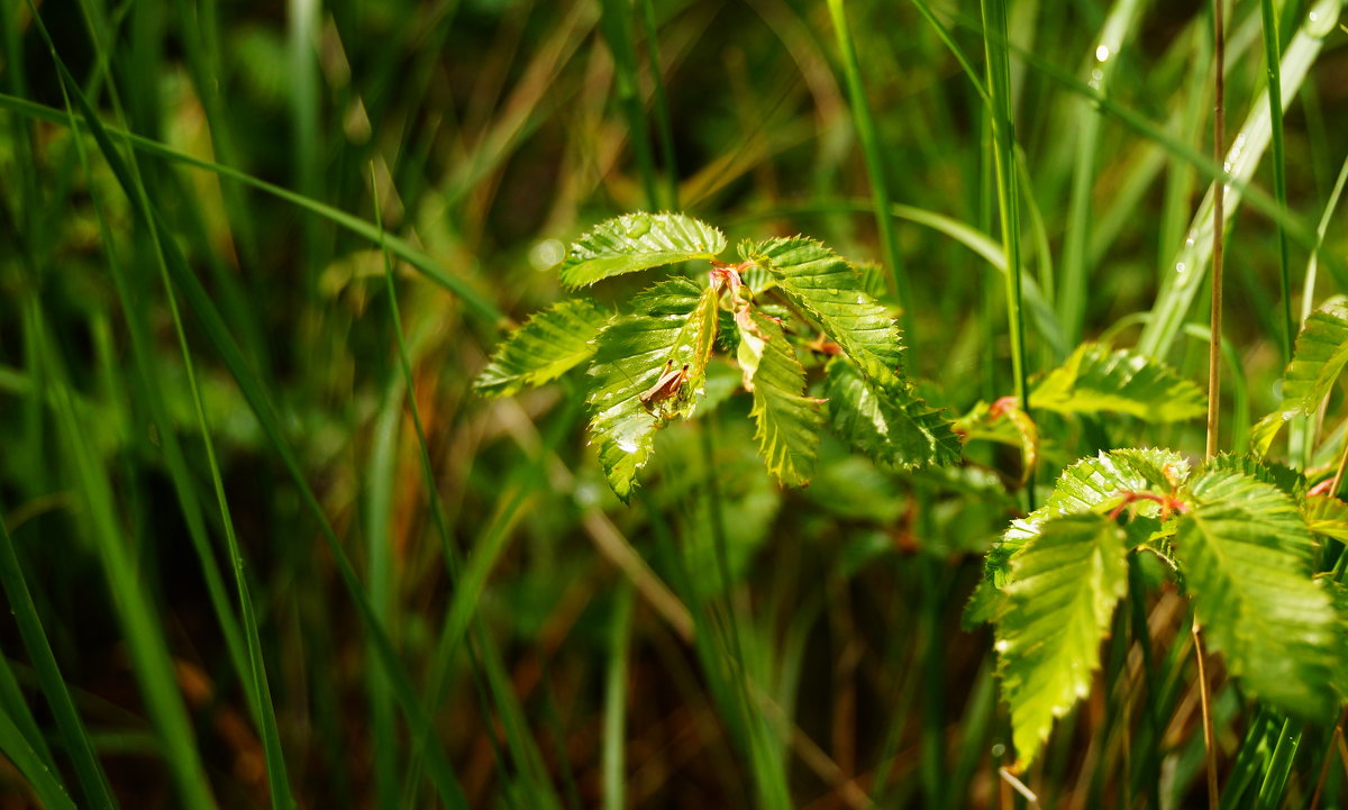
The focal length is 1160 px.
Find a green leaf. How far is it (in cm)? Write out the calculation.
Position in the image: (1058, 620)
Edge pixels: (1018, 766), (1087, 515)
Size in pixels = sqrt((1087 - 1018)^2 + (766 - 515)^2) = 260 px
Actual size ≈ 4.6 cm
Depth = focal length * actual size / size in pixels = 1160 * 4.6 / 260 = 20.5 cm
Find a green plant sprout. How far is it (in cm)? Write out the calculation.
Position in the image: (746, 330)
Edge pixels: (519, 326), (948, 424)
Size in pixels = sqrt((948 - 519)^2 + (424 - 326)^2) = 440 px
Actual size ≈ 9.3 cm
Depth = focal length * actual size / size in pixels = 1160 * 9.3 / 440 = 24.5 cm
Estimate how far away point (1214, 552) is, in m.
0.203
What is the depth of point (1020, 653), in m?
0.203
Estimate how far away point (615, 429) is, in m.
0.232
